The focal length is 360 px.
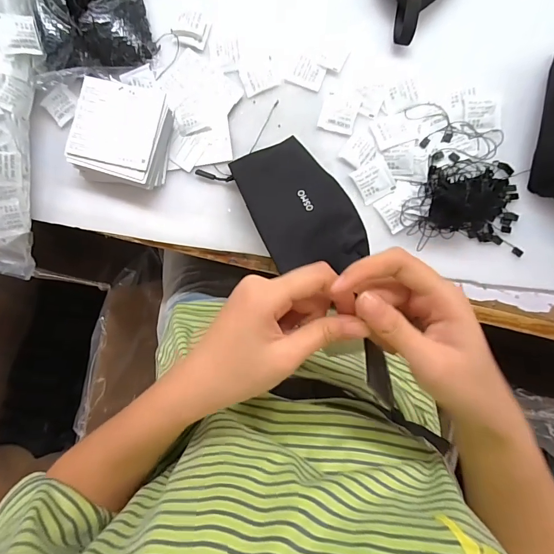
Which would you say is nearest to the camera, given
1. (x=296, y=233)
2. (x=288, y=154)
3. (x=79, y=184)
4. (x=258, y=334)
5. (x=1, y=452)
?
(x=258, y=334)

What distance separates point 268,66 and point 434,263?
29.6cm

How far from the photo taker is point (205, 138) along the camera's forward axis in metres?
0.404

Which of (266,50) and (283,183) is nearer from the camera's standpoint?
(283,183)

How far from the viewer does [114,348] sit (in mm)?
627

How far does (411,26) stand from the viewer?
37.6 centimetres

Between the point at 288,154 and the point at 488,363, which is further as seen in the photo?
the point at 288,154

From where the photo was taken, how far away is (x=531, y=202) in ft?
1.311

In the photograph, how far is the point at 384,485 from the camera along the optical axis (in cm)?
27.2

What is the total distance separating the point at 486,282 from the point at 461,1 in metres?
0.320

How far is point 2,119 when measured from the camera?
0.358 meters

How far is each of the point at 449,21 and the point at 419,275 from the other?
14.12 inches

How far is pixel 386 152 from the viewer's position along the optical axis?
395 mm

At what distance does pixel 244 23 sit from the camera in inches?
15.58

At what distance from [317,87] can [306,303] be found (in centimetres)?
28.9

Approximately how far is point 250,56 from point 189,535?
17.59 inches

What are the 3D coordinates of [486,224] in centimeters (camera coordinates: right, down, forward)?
(22.5, -6.0, 40.2)

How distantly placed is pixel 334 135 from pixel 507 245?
0.223 metres

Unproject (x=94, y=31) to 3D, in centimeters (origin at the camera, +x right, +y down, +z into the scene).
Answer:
(-20.9, -28.2, 36.5)

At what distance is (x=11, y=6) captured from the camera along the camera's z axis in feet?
1.154

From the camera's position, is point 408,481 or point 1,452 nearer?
point 408,481

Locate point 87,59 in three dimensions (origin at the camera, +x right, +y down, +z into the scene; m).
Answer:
(-0.227, -0.261, 0.384)

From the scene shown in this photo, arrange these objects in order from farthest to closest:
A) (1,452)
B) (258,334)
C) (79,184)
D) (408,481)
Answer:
1. (1,452)
2. (79,184)
3. (408,481)
4. (258,334)
